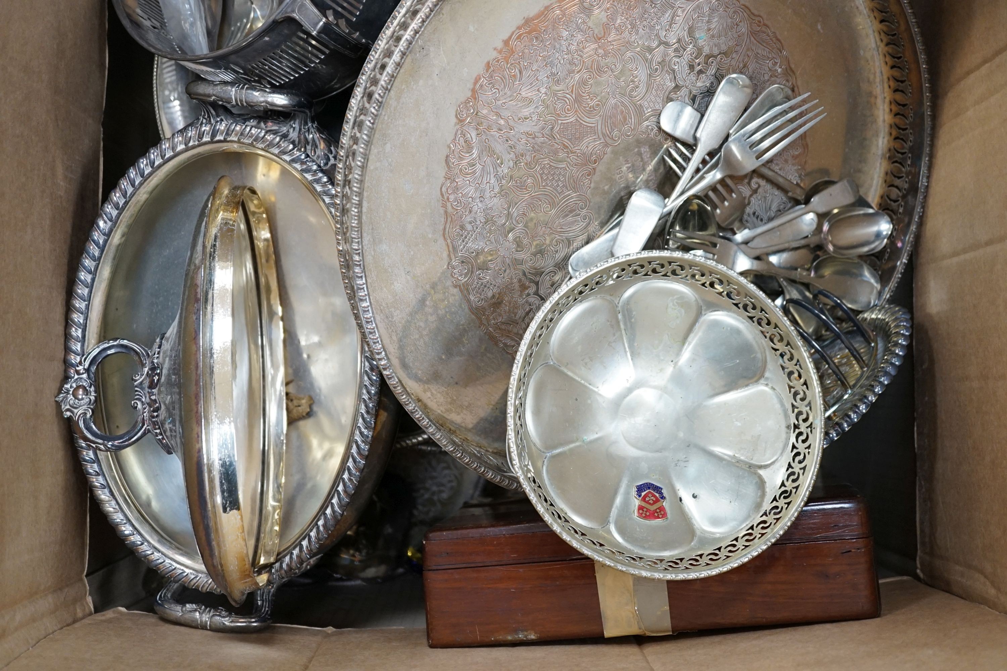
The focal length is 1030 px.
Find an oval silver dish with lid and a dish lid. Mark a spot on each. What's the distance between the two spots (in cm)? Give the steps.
Oval silver dish with lid: at (311, 360), depth ~ 75.5 cm
Dish lid: at (231, 388), depth ~ 59.5 cm
Difference across the image ~ 2.1 cm
Depth difference = 75.5 - 59.5 = 16.0 cm
Distance = sqrt(difference across the image**2 + depth difference**2) = sqrt(2.1**2 + 16.0**2) = 16.1 cm
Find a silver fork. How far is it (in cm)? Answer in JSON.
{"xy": [731, 163], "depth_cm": 66.1}
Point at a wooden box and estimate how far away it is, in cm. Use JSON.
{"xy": [560, 581], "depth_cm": 64.8}
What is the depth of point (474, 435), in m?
0.69
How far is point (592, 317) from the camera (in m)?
0.62
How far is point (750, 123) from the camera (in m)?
0.66
